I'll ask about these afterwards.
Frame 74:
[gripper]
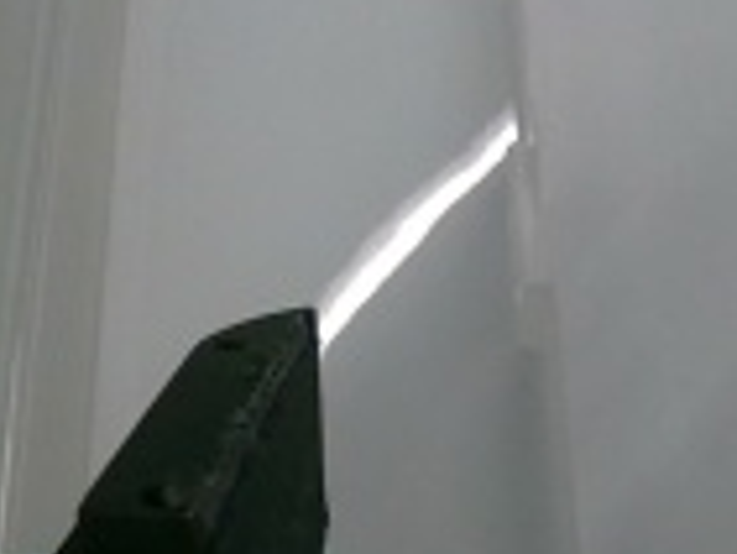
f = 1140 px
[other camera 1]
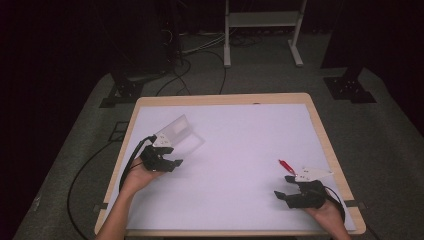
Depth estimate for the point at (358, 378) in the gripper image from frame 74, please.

171 mm

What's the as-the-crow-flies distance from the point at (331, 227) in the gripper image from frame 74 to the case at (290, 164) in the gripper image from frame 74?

14 mm

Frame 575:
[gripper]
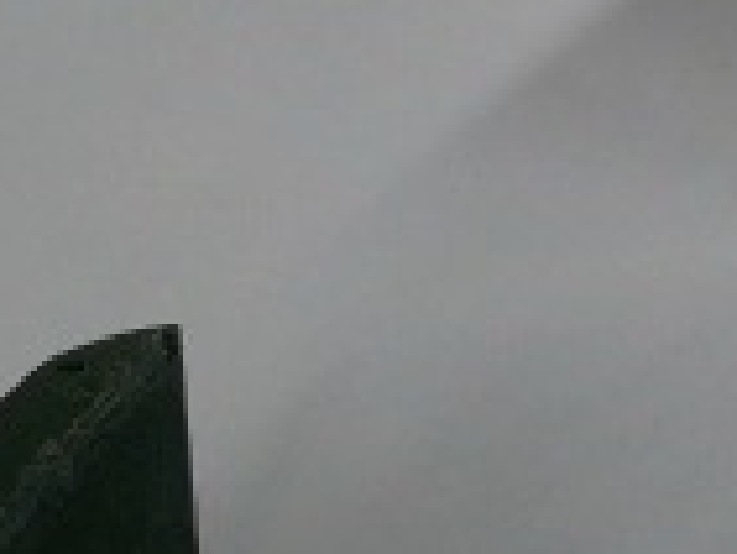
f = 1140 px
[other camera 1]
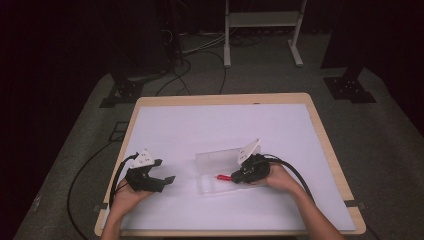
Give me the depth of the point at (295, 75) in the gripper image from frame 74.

197 mm

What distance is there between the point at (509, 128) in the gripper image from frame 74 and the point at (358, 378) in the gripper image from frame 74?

48 mm

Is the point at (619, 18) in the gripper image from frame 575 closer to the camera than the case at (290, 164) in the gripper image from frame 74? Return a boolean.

false

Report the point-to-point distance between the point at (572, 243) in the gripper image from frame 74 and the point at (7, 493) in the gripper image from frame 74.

92 mm

